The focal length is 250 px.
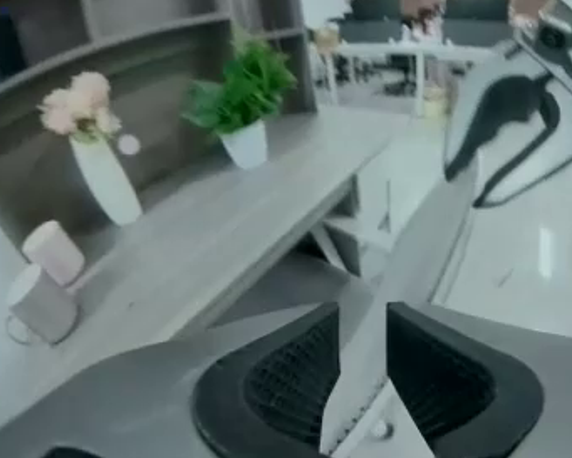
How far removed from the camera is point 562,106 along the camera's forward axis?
8.2cm

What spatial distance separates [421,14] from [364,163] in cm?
415.7

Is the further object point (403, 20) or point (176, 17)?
point (403, 20)

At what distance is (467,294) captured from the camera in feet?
2.942

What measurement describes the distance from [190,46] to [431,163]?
5.811 feet

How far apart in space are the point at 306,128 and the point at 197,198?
1.254ft

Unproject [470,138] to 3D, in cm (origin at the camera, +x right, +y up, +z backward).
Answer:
(12.7, 6.0, -13.6)

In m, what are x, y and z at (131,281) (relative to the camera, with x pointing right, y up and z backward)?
(-0.251, -0.089, -0.407)

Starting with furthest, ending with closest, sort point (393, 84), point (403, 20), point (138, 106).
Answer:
point (393, 84), point (403, 20), point (138, 106)

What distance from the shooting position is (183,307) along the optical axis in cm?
35.0

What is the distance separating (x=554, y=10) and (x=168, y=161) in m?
0.784

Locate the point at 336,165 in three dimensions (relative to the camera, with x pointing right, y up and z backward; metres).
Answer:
(0.108, 0.140, -0.536)

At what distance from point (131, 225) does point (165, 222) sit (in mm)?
86

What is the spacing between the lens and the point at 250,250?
0.402m

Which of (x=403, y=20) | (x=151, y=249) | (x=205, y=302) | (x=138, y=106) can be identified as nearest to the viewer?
(x=205, y=302)

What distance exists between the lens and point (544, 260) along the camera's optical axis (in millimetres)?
821

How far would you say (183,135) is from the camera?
67.4 cm

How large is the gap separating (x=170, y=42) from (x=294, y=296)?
2.599 ft

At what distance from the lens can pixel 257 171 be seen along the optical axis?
58.2 cm

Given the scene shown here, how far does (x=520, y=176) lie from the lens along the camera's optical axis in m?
0.110

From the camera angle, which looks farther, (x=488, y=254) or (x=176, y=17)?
(x=488, y=254)

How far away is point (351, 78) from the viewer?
314.0 centimetres

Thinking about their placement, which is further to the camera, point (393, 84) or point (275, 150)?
point (393, 84)
